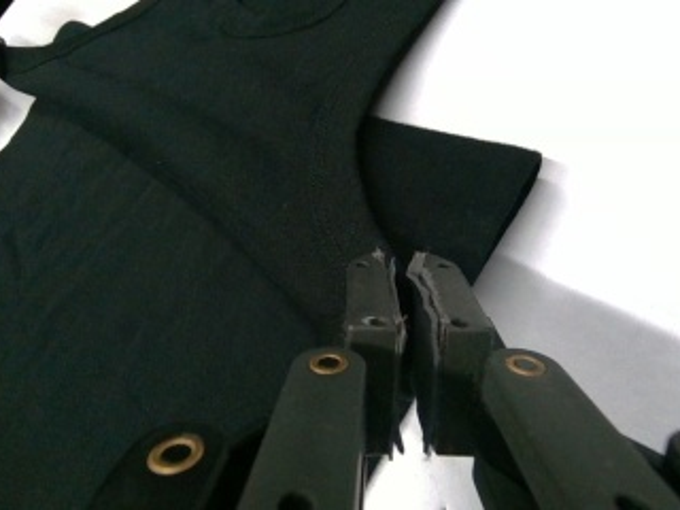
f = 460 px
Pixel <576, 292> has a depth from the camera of 0.117 metres.
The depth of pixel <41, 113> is 0.330 metres.
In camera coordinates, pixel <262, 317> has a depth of 0.155 metres.
